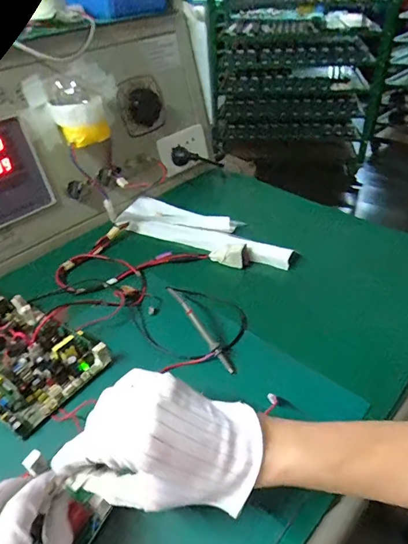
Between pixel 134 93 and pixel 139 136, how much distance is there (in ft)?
0.24

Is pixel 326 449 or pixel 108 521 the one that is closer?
pixel 326 449

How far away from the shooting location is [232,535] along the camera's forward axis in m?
0.34

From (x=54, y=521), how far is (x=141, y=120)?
0.66m

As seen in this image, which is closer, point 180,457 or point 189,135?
point 180,457

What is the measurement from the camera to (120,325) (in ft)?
1.70

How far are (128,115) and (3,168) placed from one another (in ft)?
0.82

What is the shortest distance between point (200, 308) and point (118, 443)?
284mm

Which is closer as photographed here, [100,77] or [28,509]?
[28,509]

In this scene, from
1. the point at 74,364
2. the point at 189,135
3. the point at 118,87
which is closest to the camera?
the point at 74,364

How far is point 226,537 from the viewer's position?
1.114 feet

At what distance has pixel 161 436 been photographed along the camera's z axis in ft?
0.91

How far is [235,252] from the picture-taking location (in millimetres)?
604

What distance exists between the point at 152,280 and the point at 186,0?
58.1 cm

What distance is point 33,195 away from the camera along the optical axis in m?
0.65

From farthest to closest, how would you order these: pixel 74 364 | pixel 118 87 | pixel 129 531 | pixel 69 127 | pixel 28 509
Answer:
pixel 118 87 → pixel 69 127 → pixel 74 364 → pixel 129 531 → pixel 28 509

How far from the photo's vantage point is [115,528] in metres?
0.34

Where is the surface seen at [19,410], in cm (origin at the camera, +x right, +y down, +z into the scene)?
(-19.6, 14.8, 42.9)

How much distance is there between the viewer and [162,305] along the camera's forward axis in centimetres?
55.6

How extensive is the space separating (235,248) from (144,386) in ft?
1.08

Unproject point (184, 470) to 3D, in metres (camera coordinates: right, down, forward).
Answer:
(-0.014, 0.139, 0.281)

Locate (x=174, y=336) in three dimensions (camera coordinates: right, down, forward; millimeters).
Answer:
(-37, 83, 515)

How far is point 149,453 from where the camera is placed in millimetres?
270
